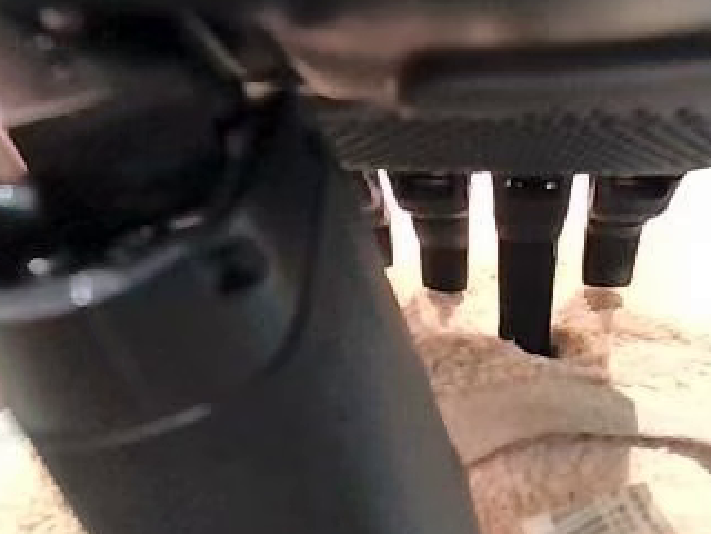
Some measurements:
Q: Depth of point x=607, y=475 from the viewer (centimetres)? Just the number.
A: 12.1
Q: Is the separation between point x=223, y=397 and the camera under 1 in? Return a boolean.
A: False
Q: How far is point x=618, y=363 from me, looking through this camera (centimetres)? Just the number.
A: 13.9
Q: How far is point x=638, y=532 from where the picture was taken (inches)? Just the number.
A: 4.4
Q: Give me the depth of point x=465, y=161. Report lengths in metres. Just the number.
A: 0.077
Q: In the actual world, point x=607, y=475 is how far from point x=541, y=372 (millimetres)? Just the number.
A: 25
